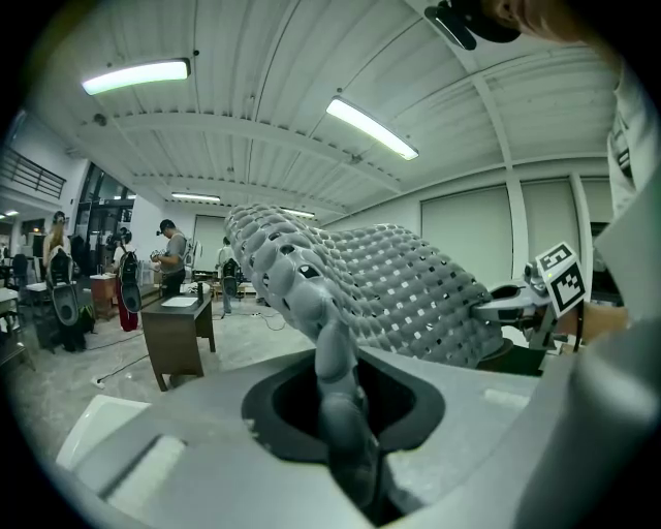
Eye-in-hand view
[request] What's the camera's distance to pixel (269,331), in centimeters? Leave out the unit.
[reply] 241.7
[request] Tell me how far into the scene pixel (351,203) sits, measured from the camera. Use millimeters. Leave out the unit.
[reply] 3894
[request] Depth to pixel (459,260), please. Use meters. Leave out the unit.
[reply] 2.003
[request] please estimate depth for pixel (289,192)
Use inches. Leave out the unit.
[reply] 135.1
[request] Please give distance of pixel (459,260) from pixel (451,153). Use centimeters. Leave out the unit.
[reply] 158.3
